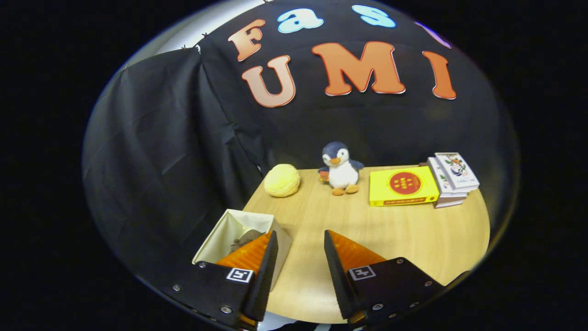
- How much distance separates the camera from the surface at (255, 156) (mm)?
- 1119 mm
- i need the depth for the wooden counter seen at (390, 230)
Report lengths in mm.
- 378 mm
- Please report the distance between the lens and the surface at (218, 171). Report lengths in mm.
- 1001 mm
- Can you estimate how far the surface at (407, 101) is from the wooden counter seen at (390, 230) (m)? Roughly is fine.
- 0.60 m
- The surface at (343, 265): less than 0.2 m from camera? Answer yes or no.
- yes
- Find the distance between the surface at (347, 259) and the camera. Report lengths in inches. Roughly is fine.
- 3 in
